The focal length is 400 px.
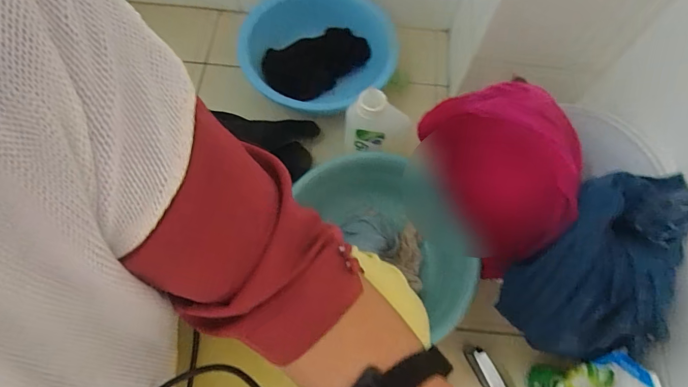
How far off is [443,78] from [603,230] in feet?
2.951

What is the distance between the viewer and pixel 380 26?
1106 mm

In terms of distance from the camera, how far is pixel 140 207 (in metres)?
0.186

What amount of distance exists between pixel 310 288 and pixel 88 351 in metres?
0.129

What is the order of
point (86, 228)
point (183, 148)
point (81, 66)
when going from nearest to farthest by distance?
point (81, 66) → point (86, 228) → point (183, 148)

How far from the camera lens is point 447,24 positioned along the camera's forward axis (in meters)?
1.292

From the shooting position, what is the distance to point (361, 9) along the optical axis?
43.21 inches

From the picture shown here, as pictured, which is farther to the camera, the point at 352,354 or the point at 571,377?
the point at 571,377

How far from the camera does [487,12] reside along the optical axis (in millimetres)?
1203

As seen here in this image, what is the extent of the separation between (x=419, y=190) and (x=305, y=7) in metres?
0.647

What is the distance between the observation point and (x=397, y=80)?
1.128 metres

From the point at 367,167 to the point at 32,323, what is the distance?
72.8 cm

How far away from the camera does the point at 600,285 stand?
0.564 meters

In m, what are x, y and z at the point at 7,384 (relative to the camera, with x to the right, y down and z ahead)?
(-0.156, 0.089, 0.185)

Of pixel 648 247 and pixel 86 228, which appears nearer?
pixel 86 228

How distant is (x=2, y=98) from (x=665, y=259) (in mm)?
692

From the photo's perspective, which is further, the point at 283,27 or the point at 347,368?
the point at 283,27

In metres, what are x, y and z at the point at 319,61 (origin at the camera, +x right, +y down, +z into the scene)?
(-0.066, -0.351, 1.056)

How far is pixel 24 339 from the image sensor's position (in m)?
0.180

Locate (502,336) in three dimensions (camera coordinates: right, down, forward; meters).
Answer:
(0.329, 0.298, 0.825)

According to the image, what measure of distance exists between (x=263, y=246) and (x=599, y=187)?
21.37 inches

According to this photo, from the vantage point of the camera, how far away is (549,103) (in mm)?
594

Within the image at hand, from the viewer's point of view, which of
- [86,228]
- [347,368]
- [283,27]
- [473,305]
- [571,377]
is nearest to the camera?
[86,228]
